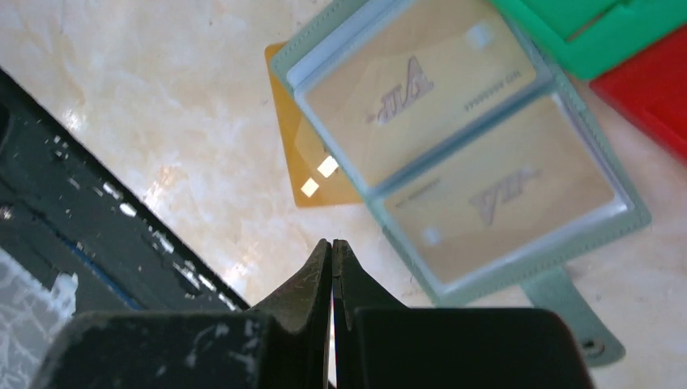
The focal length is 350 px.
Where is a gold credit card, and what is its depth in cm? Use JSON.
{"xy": [521, 182], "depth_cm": 16.3}
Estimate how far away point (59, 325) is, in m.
0.272
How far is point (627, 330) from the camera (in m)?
0.170
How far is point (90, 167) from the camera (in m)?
0.226
